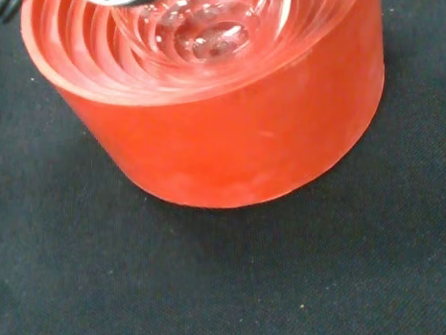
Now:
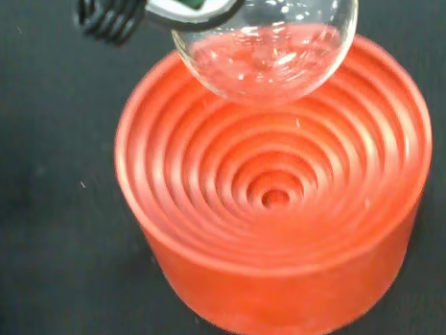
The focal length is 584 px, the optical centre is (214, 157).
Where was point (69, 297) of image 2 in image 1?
[14, 187]
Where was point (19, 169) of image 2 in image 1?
out of view
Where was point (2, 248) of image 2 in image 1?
out of view
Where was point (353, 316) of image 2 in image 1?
[312, 173]
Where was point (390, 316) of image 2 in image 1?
[359, 172]
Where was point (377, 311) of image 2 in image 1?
[343, 169]
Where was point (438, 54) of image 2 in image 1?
out of view
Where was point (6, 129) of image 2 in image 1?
out of view
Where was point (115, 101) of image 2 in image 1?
out of view
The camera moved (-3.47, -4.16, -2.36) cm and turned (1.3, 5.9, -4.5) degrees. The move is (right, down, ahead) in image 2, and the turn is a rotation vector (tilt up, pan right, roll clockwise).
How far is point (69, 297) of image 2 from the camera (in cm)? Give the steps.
Same point in image 1: (14, 187)
Lens distortion: small
Without the rotation = (14, 187) rotated by (-1.3, -5.9, 4.5) degrees = (-59, 183)
Disparity in x = -59 − 69 = -128 px
Pixels from centre = -59 − 214 = -273 px
Depth = (focal length × move right − pixels from centre × move ahead) / disparity = (584 × (-3.47) − (-273) × (-2.36)) / (-128) = (-2026.48 − 644.28) / (-128) = -2670.76 / (-128) = 20.9 cm
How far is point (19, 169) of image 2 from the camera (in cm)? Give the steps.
Same point in image 1: out of view, so can't triangulate
Depth by eye ≈ 24.2 cm
